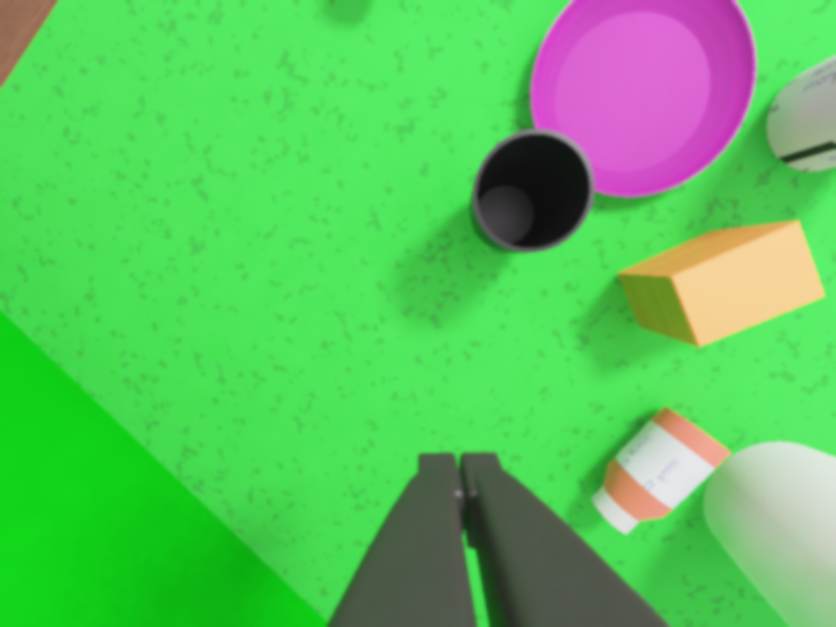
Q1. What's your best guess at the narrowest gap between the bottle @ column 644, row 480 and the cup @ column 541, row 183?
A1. 6 inches

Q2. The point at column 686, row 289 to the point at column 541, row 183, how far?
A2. 4 inches

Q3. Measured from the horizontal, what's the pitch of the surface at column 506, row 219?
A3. 0°

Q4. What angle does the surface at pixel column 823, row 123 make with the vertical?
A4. 0°

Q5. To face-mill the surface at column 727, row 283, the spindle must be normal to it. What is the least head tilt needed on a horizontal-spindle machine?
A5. 90°

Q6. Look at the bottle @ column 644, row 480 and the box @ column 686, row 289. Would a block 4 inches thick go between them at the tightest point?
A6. no

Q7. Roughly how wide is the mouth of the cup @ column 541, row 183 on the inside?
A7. 2 inches

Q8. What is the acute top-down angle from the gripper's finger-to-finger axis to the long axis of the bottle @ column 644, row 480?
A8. 53°

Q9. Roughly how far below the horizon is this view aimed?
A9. 80°

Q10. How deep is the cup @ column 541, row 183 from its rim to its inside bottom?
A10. 3 inches

